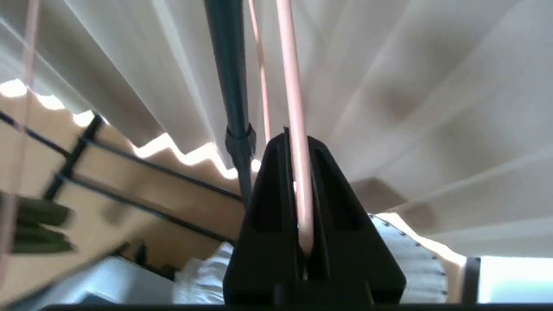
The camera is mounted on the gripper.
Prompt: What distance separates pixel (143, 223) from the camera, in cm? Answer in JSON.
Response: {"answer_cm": 99.2}

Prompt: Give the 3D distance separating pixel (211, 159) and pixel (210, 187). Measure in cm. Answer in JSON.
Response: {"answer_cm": 10.6}

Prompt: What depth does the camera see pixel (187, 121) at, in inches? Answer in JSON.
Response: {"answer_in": 34.7}

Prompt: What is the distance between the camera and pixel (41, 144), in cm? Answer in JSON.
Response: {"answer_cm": 103.9}

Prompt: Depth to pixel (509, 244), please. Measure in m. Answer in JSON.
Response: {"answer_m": 0.847}

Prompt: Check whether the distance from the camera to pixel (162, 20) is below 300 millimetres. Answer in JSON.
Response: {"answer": false}

